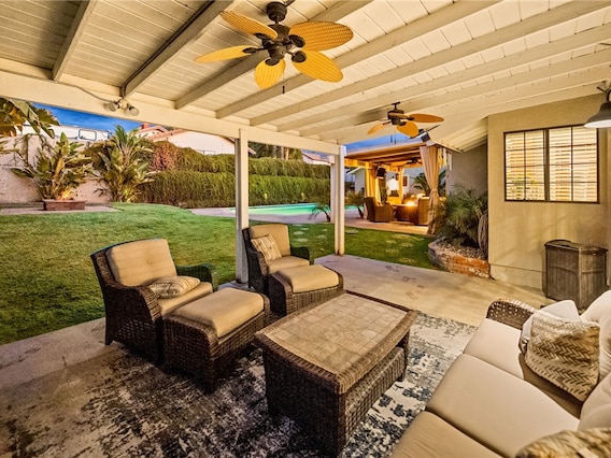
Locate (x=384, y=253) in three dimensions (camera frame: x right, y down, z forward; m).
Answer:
(2.00, 0.61, 7.33)

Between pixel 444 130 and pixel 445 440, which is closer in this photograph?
pixel 445 440

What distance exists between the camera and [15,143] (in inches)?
239

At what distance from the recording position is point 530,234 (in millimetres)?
4846

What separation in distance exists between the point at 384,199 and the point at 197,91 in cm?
1205

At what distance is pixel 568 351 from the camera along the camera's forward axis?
156cm

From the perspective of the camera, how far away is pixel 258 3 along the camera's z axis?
2132 millimetres

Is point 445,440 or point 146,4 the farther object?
point 146,4

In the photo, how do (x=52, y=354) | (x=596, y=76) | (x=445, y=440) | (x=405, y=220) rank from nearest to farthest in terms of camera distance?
(x=445, y=440), (x=52, y=354), (x=596, y=76), (x=405, y=220)

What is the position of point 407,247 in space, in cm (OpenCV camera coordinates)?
(276, 51, 787)

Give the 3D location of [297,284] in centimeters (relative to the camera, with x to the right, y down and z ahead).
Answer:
(-9, 68, 356)

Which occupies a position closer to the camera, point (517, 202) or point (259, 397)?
point (259, 397)

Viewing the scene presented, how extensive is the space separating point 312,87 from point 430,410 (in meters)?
3.66

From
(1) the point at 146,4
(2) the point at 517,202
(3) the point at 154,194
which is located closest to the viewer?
(1) the point at 146,4

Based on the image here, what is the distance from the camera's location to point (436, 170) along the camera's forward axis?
388 inches

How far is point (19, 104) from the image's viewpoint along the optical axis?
2.94m

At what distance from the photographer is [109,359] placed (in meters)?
2.81

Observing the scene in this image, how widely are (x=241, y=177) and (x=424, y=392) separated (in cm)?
414

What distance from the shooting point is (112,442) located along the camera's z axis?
1857 mm

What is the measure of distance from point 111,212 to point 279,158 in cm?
926

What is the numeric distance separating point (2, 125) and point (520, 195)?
6.98m

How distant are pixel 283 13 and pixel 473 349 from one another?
2.72 meters

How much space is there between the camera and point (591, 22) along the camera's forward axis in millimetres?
2491
